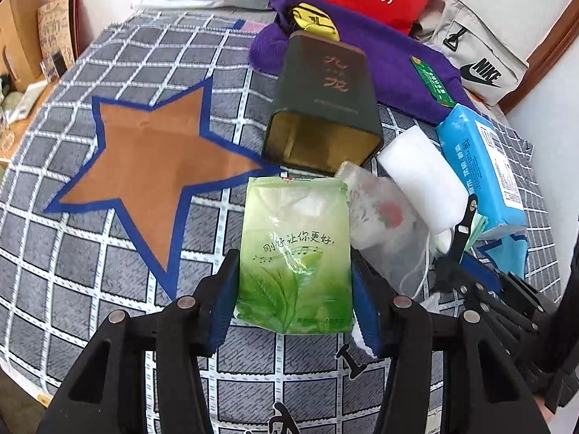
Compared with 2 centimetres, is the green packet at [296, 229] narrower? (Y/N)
N
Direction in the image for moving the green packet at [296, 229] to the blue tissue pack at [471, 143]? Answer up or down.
up
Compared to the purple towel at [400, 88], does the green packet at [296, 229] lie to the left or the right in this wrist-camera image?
left
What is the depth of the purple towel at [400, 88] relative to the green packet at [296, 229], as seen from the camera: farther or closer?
farther
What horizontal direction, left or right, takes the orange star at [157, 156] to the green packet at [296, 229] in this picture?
right
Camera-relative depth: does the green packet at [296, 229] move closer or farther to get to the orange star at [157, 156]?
farther
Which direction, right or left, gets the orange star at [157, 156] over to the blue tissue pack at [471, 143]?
right
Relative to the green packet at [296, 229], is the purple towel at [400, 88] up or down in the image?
up
